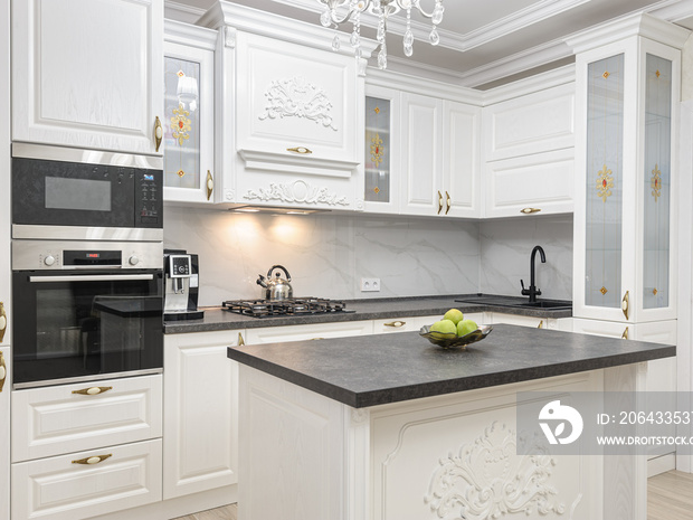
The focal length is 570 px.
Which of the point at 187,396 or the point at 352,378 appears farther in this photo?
the point at 187,396

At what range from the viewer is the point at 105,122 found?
2.55 metres

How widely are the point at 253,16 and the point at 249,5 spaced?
408mm

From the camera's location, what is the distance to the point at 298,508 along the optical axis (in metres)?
1.68

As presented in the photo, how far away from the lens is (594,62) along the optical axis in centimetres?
341

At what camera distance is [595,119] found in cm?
343

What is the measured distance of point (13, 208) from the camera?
92.4 inches

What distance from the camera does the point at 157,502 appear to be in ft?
8.92

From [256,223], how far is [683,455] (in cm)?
298

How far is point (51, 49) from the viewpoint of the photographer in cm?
243

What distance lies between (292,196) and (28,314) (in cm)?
151

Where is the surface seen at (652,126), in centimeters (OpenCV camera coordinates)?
(177, -77, 332)

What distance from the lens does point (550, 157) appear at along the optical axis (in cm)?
373

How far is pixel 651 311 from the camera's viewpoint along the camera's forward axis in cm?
330

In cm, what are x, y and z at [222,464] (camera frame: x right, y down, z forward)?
(-63, 104, 288)

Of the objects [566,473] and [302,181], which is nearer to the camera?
[566,473]

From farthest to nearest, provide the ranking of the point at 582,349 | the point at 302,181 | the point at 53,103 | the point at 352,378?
the point at 302,181 → the point at 53,103 → the point at 582,349 → the point at 352,378

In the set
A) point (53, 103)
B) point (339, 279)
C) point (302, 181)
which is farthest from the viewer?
point (339, 279)

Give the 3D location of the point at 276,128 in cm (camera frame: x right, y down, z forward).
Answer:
(-40, -75, 323)

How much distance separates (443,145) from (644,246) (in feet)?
4.80

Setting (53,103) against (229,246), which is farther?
(229,246)

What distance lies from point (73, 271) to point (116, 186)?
1.39 ft

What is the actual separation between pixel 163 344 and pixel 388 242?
200cm
